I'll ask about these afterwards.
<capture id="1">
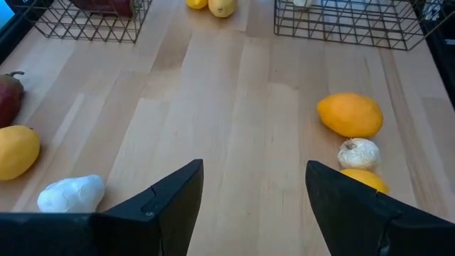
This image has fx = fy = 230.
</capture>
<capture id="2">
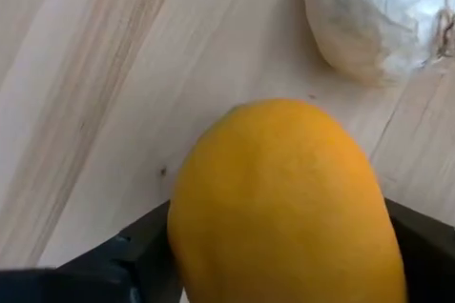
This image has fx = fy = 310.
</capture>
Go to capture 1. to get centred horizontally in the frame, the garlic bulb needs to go right.
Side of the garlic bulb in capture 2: right.
